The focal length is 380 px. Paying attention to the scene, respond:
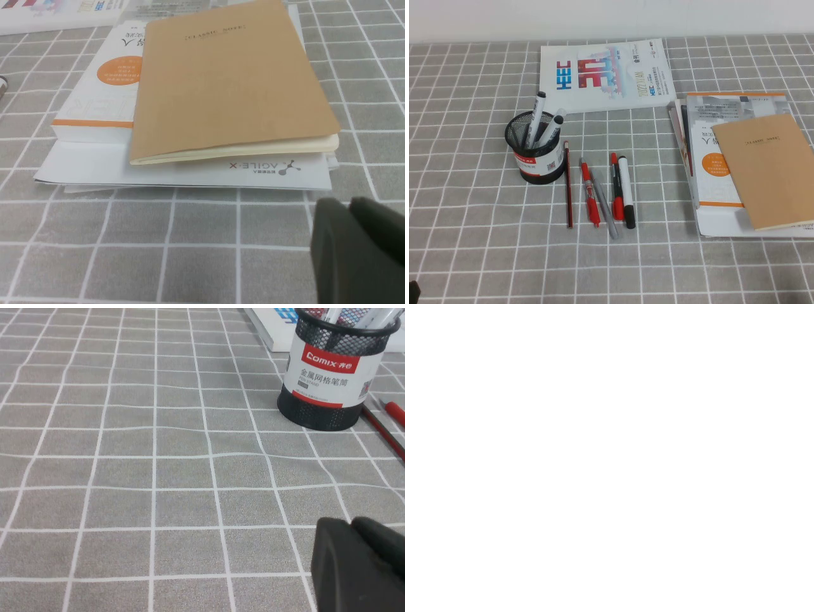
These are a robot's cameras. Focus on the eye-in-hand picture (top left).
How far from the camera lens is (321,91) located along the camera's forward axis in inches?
10.74

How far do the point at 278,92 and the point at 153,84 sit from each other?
0.337 feet

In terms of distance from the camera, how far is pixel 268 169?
0.268 meters

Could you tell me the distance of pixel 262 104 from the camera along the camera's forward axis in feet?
0.898

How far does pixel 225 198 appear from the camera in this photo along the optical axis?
0.912 feet

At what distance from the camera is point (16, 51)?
48.7cm

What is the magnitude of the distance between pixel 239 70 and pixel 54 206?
0.178 m

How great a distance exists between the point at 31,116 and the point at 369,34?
1.198 ft

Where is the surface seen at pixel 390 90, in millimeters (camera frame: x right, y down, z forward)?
(173, -59, 346)

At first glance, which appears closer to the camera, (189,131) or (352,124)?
(189,131)

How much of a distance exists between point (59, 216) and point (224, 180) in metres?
0.124

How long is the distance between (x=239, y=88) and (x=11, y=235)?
19.9cm

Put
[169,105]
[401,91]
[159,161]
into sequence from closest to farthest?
[159,161] → [169,105] → [401,91]

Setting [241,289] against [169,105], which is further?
[169,105]

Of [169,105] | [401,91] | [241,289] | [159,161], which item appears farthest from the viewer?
[401,91]

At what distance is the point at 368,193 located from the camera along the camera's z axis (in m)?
0.268

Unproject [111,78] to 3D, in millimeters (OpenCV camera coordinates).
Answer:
(-76, -69, 340)

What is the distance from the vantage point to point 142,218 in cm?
27.3

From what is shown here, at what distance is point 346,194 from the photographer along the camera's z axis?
0.269m

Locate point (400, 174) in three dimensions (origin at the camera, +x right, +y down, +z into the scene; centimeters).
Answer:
(14.5, 1.3, 27.6)

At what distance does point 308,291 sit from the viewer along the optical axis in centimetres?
22.2

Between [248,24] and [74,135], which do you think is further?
[248,24]

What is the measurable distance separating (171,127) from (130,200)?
64 millimetres
